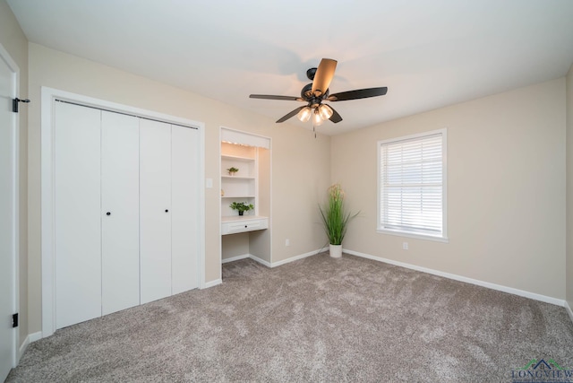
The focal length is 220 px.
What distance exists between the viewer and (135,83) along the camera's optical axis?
2.29m

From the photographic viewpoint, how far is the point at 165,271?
254cm

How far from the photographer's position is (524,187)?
253 centimetres

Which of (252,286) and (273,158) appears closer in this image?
(252,286)

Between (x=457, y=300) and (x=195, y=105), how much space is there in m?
3.84

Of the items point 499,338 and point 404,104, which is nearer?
point 499,338

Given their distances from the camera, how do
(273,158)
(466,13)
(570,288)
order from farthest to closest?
1. (273,158)
2. (570,288)
3. (466,13)

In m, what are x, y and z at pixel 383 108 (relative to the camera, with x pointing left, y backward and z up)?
(-1.40, -3.12, 1.20)

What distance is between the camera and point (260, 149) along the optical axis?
378 cm

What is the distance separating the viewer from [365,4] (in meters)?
1.43

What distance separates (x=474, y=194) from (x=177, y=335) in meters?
3.78

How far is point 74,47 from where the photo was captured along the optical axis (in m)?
1.87

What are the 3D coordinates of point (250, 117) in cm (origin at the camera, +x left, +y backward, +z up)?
(55, -327, 112)

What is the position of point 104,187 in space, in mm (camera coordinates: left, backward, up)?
(1801, -2137, 35)

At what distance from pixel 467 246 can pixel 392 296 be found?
4.44 feet

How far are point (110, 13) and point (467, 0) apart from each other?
242 centimetres

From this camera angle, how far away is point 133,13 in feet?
4.99

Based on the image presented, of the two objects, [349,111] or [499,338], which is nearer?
[499,338]

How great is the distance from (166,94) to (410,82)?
276 centimetres

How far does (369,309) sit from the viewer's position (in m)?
2.25

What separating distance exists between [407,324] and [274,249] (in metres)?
2.11

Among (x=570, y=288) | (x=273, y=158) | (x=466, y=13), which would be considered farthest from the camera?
(x=273, y=158)

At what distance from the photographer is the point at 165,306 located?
2.35 m
